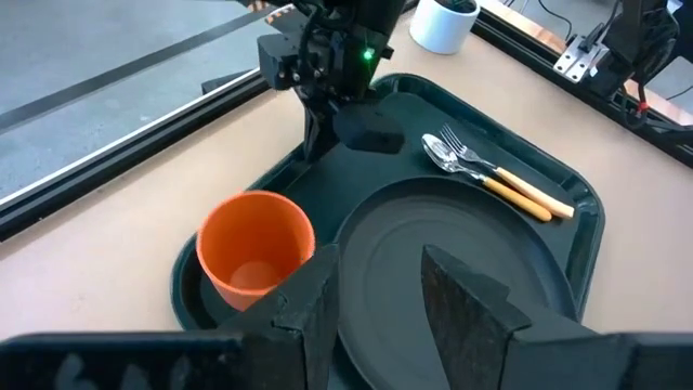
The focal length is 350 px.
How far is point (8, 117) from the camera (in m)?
1.33
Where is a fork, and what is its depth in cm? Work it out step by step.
Location: (561, 210)
Edge pixels: (440, 132), (568, 217)
Size in pixels = sqrt((568 - 440)**2 + (217 - 132)**2) = 154 px
Real size ~ 19.8 cm
Distance = focal length * real size / size in pixels = 350 * 19.8 / 154 = 45.0 cm
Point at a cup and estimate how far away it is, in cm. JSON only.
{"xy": [256, 236], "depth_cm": 34.3}
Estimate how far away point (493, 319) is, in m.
0.06
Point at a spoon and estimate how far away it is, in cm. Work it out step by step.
Location: (441, 153)
Edge pixels: (421, 141), (543, 221)
Size in pixels = sqrt((543 - 421)**2 + (221 - 141)**2) = 146 px
Real size ~ 18.4 cm
Distance = focal length * real size / size in pixels = 350 * 18.4 / 146 = 44.1 cm
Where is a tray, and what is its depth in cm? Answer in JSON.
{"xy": [328, 185], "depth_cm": 41.4}
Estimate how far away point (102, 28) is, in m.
1.70
